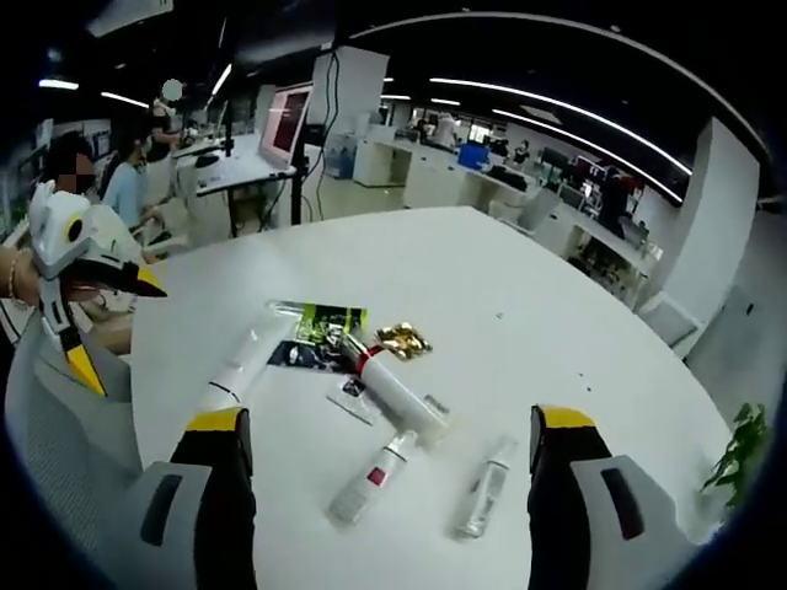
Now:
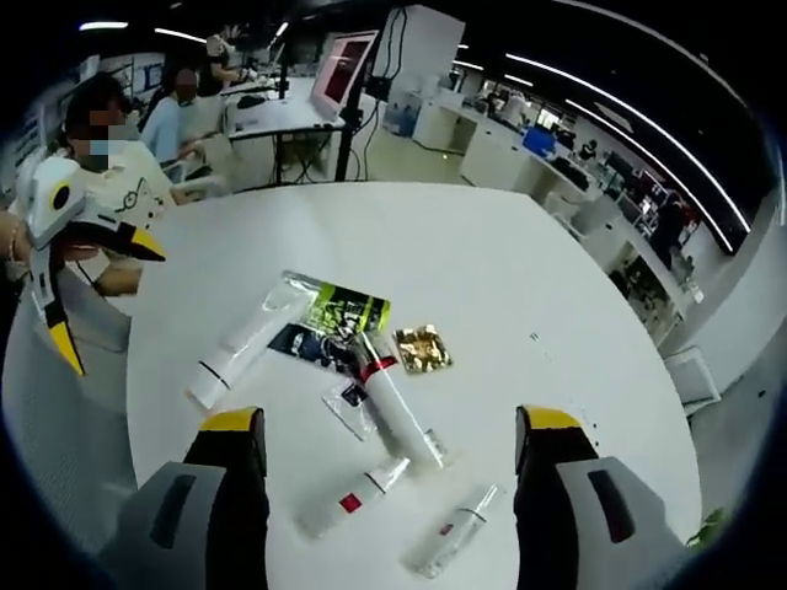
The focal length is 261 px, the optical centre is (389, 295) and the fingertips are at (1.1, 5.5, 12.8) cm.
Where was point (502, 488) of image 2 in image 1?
[512, 439]
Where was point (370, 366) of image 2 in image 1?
[363, 357]
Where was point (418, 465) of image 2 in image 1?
[425, 432]
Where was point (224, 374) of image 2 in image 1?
[233, 388]
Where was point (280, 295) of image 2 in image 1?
[268, 320]
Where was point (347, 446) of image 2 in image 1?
[358, 432]
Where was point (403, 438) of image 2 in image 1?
[407, 412]
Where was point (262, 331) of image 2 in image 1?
[260, 350]
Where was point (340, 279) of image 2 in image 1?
[319, 299]
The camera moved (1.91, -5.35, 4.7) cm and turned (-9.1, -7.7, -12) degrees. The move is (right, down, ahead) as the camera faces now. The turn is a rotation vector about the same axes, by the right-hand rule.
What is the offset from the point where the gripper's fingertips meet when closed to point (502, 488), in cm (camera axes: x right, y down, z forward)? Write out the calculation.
In image 1: (512, 439)
Lens distortion: too large to triangulate
Estimated depth ≈ 22.1 cm
Right of the camera ≈ 13.2 cm
Down from the camera ≈ 22.7 cm
Offset = (right, down, depth) − fingertips = (13.2, 22.7, 22.1) − (1.1, 5.5, 12.8) = (12.1, 17.2, 9.3) cm
Between the fingers? no
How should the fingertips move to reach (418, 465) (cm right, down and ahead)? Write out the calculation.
In image 1: (425, 432)
Lens distortion: too large to triangulate
Estimated depth ≈ 20.8 cm
Right of the camera ≈ 2.7 cm
Down from the camera ≈ 16.2 cm
Offset = (right, down, depth) − fingertips = (2.7, 16.2, 20.8) − (1.1, 5.5, 12.8) = (1.6, 10.7, 8.0) cm
Between the fingers? no
